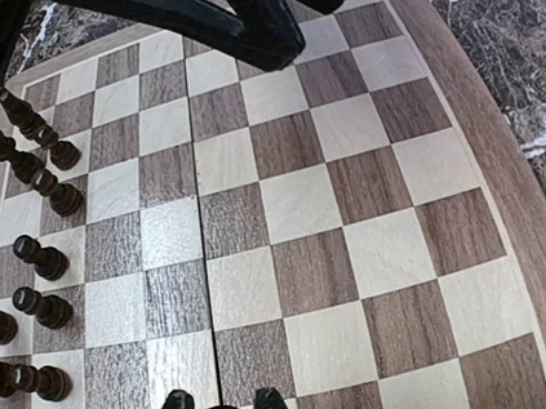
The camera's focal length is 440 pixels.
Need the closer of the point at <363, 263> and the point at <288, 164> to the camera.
the point at <363, 263>

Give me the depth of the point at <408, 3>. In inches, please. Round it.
about 9 inches

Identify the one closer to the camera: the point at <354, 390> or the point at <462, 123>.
the point at <354, 390>

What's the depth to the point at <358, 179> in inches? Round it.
about 7 inches

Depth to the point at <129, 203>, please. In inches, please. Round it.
about 8 inches

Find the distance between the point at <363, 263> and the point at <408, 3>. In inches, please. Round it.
about 6 inches

